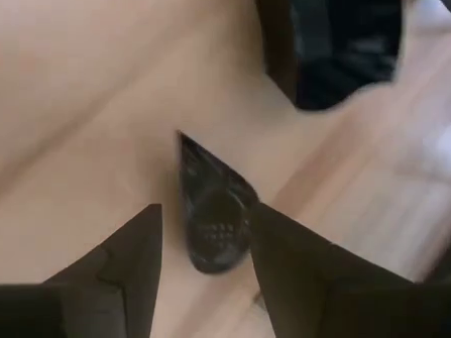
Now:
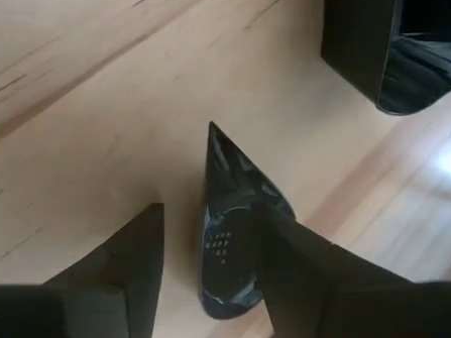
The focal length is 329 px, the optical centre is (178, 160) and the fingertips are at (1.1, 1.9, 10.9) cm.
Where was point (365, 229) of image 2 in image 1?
[330, 205]
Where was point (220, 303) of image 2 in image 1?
[206, 262]
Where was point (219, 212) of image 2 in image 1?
[198, 200]
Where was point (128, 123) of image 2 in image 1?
[126, 137]
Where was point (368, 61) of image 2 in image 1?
[288, 79]
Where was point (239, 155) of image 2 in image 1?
[206, 156]
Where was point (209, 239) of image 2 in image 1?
[192, 218]
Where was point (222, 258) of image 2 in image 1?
[205, 234]
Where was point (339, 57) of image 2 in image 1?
[276, 75]
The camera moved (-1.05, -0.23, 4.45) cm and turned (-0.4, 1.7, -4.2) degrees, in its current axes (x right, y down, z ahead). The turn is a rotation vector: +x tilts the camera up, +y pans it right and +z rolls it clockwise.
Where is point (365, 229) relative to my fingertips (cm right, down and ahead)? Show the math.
Same point in image 1: (330, 205)
Lens distortion: small
With the camera's turn undone = (330, 205) rotated by (0.4, -1.7, 4.2) degrees = (315, 213)
Shift in x = 315 - 365 = -50 px
Pixels from centre = 315 - 178 = 137 px
Depth = (focal length * move right - pixels from centre * move ahead) / shift = (329 * (-1.05) - 137 * 4.45) / (-50) = (-345.45 - 609.65) / (-50) = -955.1 / (-50) = 19.1 cm
Right of the camera = (x - centre x) * depth / focal length = (365 - 178) * 19.1 / 329 = 10.9 cm
Down from the camera = (y - centre y) * depth / focal length = (229 - 160) * 19.1 / 329 = 4.0 cm
Offset = (right, down, depth) - fingertips = (10.9, 4.0, 19.1) - (1.1, 1.9, 10.9) = (9.8, 2.1, 8.2) cm
Between the fingers? no
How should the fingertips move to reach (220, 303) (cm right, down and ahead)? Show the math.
Same point in image 1: (206, 262)
Lens distortion: small
With the camera's turn undone = (206, 262) rotated by (0.4, -1.7, 4.2) degrees = (189, 261)
Shift in y = 261 - 303 = -42 px
Pixels from centre = 261 - 160 = 101 px
Depth = (focal length * move down - pixels from centre * move ahead) / shift = (329 * (-0.23) - 101 * 4.45) / (-42) = (-75.67 - 449.45) / (-42) = -525.12 / (-42) = 12.5 cm
Right of the camera = (x - centre x) * depth / focal length = (220 - 178) * 12.5 / 329 = 1.6 cm
Down from the camera = (y - centre y) * depth / focal length = (303 - 160) * 12.5 / 329 = 5.4 cm
Offset = (right, down, depth) - fingertips = (1.6, 5.4, 12.5) - (1.1, 1.9, 10.9) = (0.5, 3.5, 1.6) cm
Between the fingers? no
